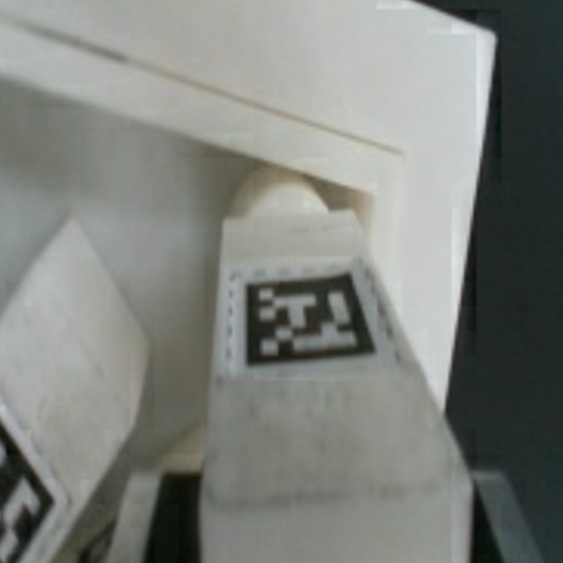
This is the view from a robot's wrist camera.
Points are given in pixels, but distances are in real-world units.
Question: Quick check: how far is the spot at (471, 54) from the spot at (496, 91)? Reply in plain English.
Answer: I'd say 0.036 meters.

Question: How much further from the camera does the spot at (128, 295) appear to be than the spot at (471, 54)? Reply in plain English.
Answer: Estimated 0.022 meters.

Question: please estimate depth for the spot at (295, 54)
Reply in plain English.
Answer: About 0.115 meters.

